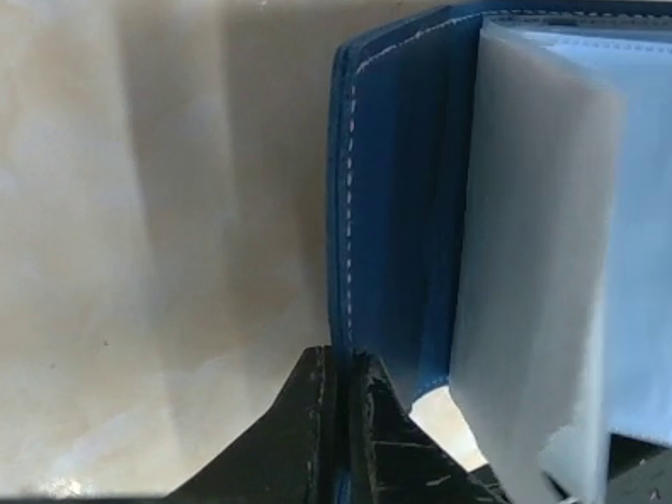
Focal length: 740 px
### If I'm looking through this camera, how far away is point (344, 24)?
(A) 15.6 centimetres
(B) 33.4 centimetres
A

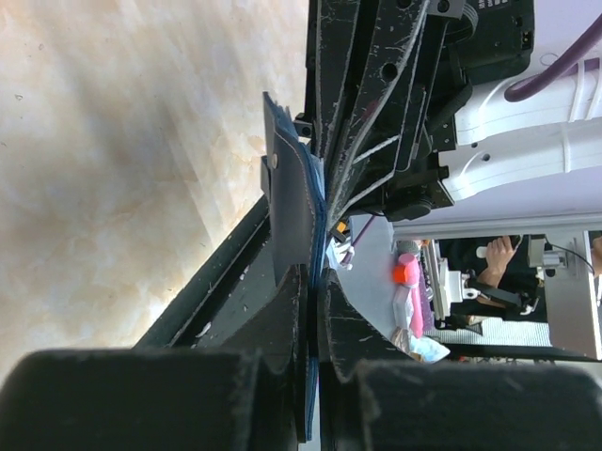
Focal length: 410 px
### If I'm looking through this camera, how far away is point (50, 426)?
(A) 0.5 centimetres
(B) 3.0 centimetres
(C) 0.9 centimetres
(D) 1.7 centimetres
B

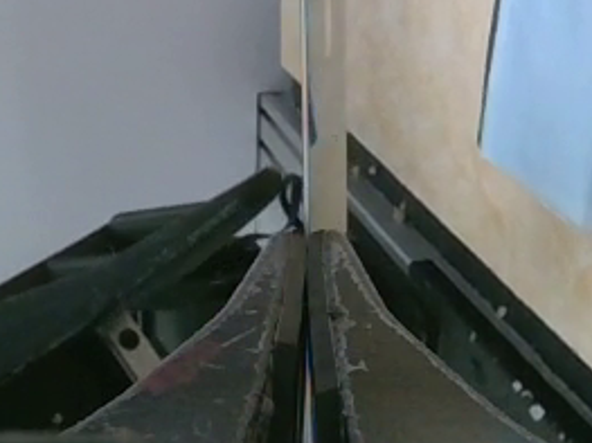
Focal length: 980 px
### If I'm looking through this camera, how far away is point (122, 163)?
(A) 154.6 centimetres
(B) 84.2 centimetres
B

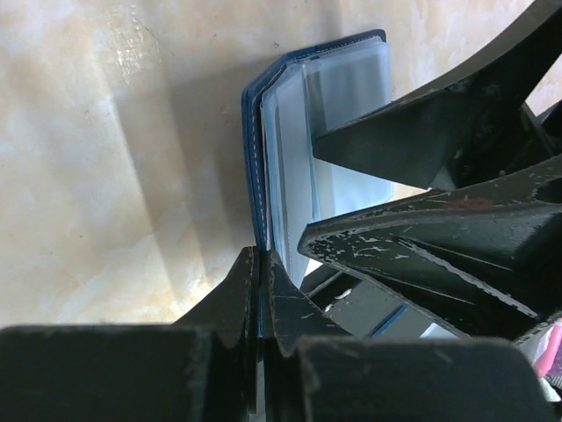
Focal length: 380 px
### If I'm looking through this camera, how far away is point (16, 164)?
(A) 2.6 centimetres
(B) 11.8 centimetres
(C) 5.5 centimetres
B

